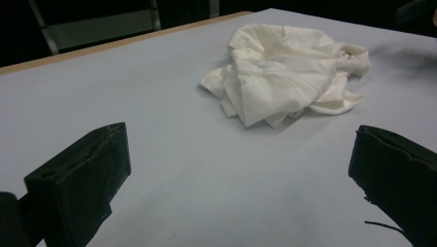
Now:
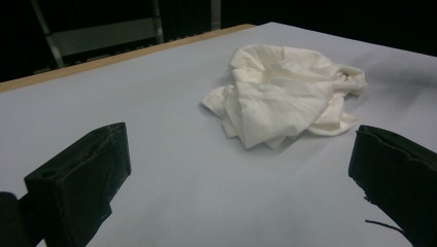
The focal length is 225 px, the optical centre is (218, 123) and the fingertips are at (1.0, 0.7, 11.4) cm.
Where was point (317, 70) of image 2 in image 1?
[319, 48]
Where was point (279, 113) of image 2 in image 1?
[281, 88]
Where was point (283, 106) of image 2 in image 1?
[285, 81]
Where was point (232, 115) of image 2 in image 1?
[231, 94]
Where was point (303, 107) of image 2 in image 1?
[305, 82]
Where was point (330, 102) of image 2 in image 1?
[333, 80]
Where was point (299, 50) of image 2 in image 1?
[300, 30]
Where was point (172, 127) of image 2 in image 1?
[169, 108]
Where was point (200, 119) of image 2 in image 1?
[198, 100]
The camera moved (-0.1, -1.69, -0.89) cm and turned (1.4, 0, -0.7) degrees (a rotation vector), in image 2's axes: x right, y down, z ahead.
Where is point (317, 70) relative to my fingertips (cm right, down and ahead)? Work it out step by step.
Same point in image 1: (319, 48)
Lens distortion: small
Corrected for the turn = (319, 48) rotated by (-1.4, 0, 0.7) degrees = (319, 55)
Disparity in y = 55 - 70 = -15 px
Pixels from centre = 55 - 123 = -68 px
Depth = (focal length * move down - pixels from centre * move ahead) / disparity = (225 * (-1.69) - (-68) * (-0.89)) / (-15) = (-380.25 - 60.52) / (-15) = -440.77 / (-15) = 29.4 cm
Right of the camera = (x - centre x) * depth / focal length = (317 - 218) * 29.4 / 225 = 12.9 cm
Down from the camera = (y - centre y) * depth / focal length = (70 - 123) * 29.4 / 225 = -6.9 cm
Offset = (right, down, depth) - fingertips = (12.9, -6.9, 29.4) - (1.0, 0.7, 11.4) = (11.9, -7.6, 18.0) cm
Is that point where the fingertips would close? no
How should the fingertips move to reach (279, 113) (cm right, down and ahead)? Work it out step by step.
Same point in image 1: (281, 88)
Lens distortion: small
Corrected for the turn = (281, 88) rotated by (-1.4, 0, 0.7) degrees = (281, 94)
Disparity in y = 94 - 113 = -19 px
Pixels from centre = 94 - 123 = -29 px
Depth = (focal length * move down - pixels from centre * move ahead) / disparity = (225 * (-1.69) - (-29) * (-0.89)) / (-19) = (-380.25 - 25.81) / (-19) = -406.06 / (-19) = 21.4 cm
Right of the camera = (x - centre x) * depth / focal length = (279 - 218) * 21.4 / 225 = 5.8 cm
Down from the camera = (y - centre y) * depth / focal length = (113 - 123) * 21.4 / 225 = -1.0 cm
Offset = (right, down, depth) - fingertips = (5.8, -1.0, 21.4) - (1.0, 0.7, 11.4) = (4.8, -1.7, 10.0) cm
Is that point where the fingertips would close? no
